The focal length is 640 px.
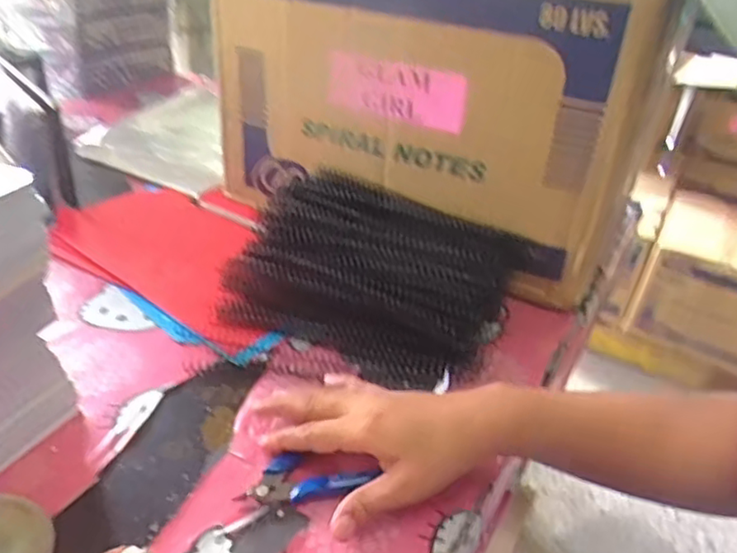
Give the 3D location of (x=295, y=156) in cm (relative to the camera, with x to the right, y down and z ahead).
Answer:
(-7.7, -12.6, 66.9)

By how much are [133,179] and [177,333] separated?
0.301m

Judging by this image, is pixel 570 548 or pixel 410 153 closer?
pixel 410 153

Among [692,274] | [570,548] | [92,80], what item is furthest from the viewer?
[692,274]

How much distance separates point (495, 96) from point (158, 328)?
0.345m

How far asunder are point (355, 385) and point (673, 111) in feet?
5.747

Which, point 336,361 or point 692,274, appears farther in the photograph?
point 692,274

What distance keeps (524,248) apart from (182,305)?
30.7 cm

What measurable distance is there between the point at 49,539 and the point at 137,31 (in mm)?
902

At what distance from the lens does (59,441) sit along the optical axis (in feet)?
1.414

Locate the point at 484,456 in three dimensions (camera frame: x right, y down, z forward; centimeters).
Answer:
(7.3, 11.3, 40.1)

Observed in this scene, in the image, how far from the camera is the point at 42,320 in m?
0.434

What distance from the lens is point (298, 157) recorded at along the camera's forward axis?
2.189 ft

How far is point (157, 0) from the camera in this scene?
112.3 centimetres

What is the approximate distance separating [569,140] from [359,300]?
8.44 inches

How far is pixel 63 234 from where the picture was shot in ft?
2.061

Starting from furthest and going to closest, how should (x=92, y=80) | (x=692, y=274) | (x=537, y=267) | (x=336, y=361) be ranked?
1. (x=692, y=274)
2. (x=92, y=80)
3. (x=537, y=267)
4. (x=336, y=361)

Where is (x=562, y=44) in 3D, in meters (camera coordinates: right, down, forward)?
(0.152, -0.182, 0.501)

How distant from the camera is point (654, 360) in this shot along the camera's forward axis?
176.0cm

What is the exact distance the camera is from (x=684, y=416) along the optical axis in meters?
0.416

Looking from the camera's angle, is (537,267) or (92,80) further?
(92,80)

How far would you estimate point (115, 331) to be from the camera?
53.7 centimetres

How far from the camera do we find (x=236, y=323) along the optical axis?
54.0 centimetres
